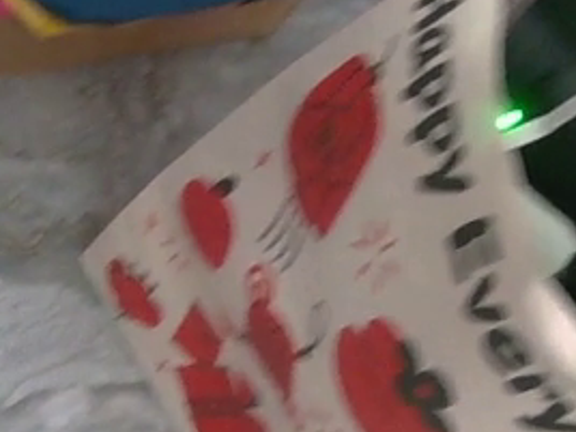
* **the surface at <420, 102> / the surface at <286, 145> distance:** 2.6 inches
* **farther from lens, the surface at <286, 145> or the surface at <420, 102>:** The surface at <286, 145>
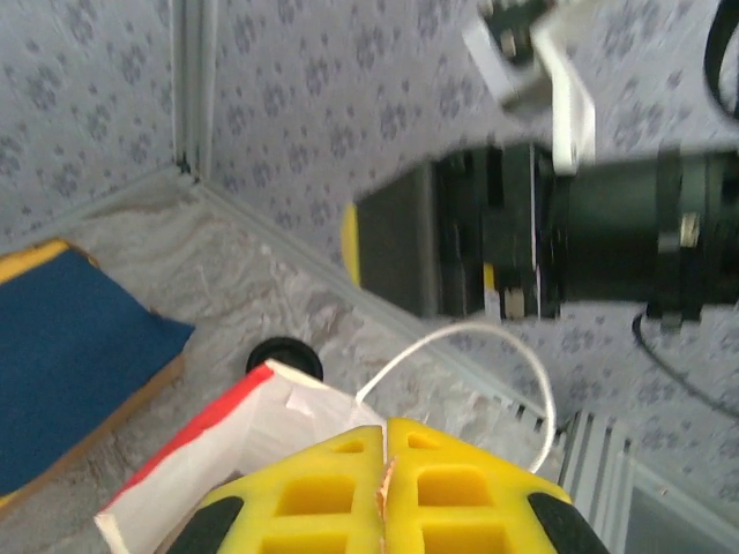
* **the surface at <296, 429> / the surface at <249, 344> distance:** 10.2 inches
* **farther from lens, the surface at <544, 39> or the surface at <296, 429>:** The surface at <296, 429>
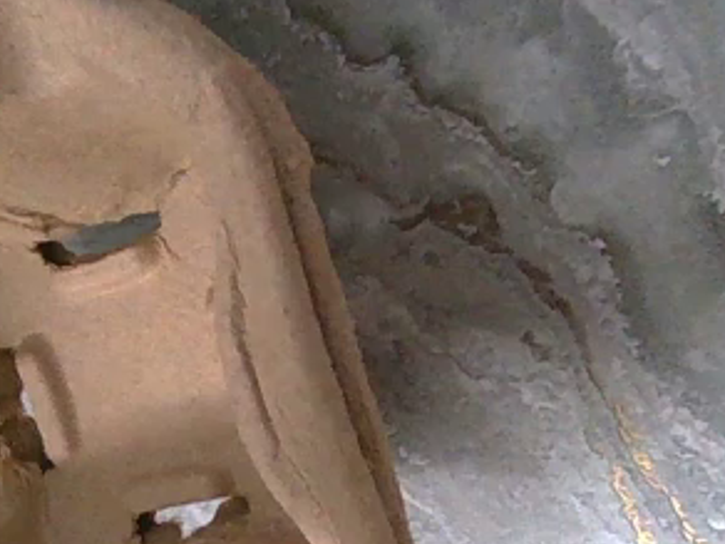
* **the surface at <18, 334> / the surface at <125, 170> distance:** 2.0 inches
